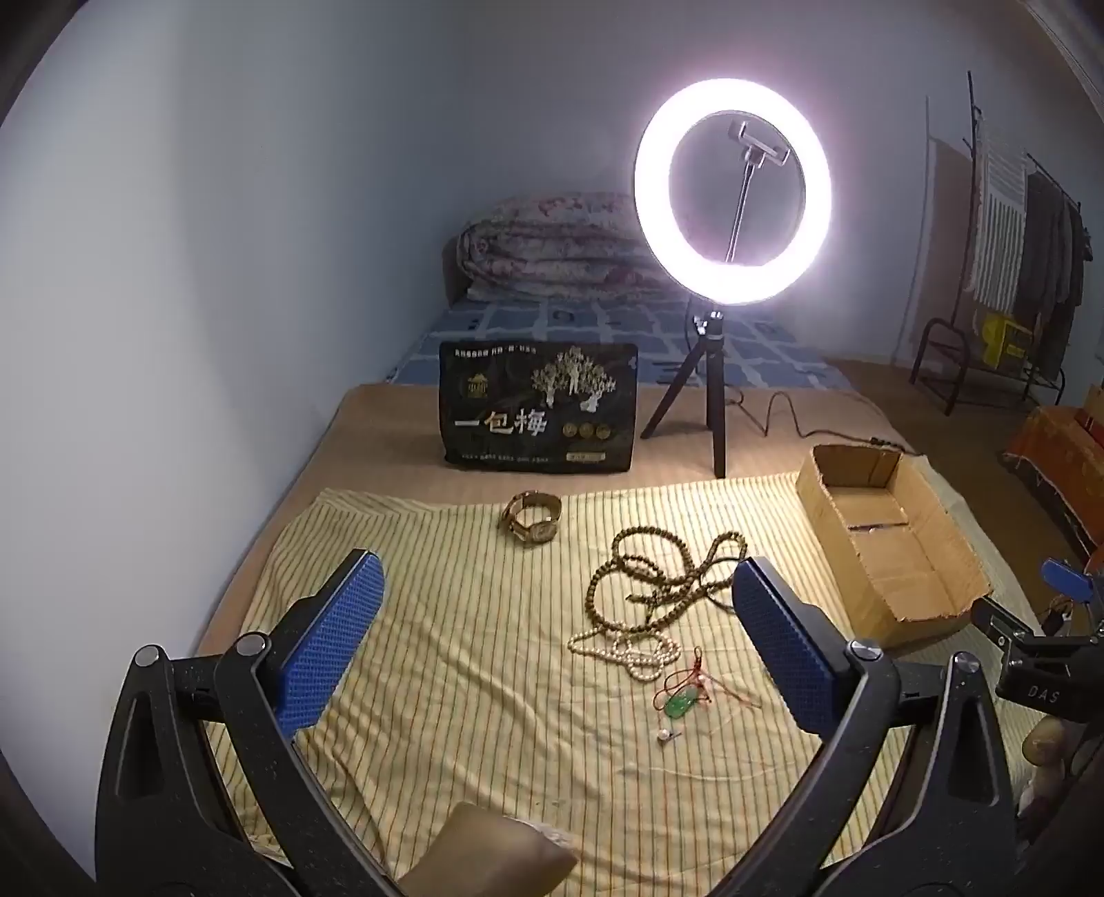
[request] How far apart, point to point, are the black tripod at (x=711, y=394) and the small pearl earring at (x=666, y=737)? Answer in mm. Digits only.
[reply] 380
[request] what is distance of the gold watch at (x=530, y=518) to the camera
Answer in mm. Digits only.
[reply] 437
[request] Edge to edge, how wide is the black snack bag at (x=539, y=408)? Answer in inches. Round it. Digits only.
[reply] 6
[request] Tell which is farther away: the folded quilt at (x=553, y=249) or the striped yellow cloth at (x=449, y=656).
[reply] folded quilt
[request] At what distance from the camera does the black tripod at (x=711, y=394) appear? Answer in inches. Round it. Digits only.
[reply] 19
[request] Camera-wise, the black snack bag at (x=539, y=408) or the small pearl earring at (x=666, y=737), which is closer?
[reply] small pearl earring
